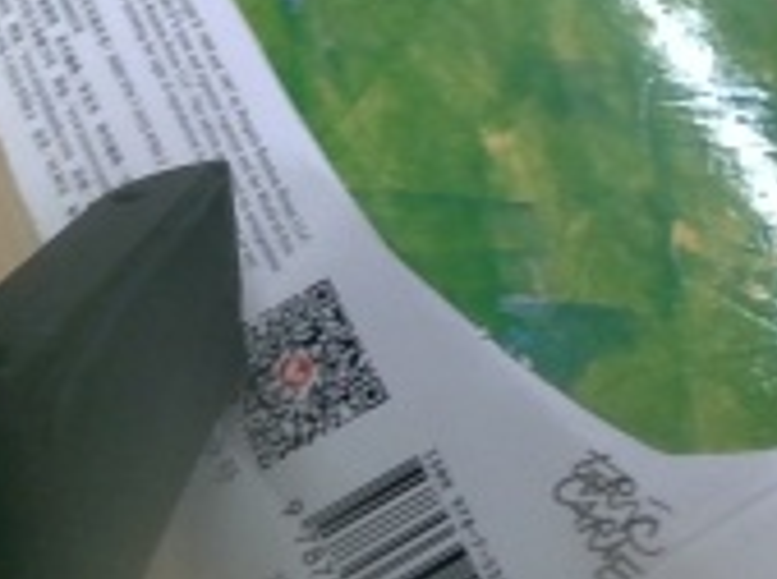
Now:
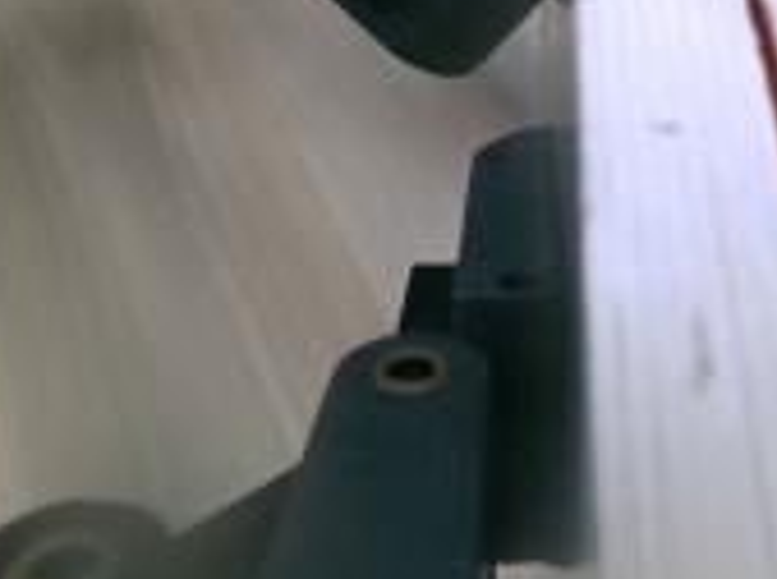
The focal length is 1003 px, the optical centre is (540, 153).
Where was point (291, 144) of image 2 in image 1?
out of view
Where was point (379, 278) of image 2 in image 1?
out of view
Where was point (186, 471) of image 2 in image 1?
hidden
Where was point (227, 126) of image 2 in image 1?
out of view
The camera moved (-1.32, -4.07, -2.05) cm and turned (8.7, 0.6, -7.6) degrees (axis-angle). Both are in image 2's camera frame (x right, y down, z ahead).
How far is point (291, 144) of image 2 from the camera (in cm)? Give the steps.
Match in image 1: out of view, so can't triangulate
Depth by eye ≈ 22.7 cm
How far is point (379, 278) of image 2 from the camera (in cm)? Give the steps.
Match in image 1: out of view, so can't triangulate
Depth by eye ≈ 20.2 cm
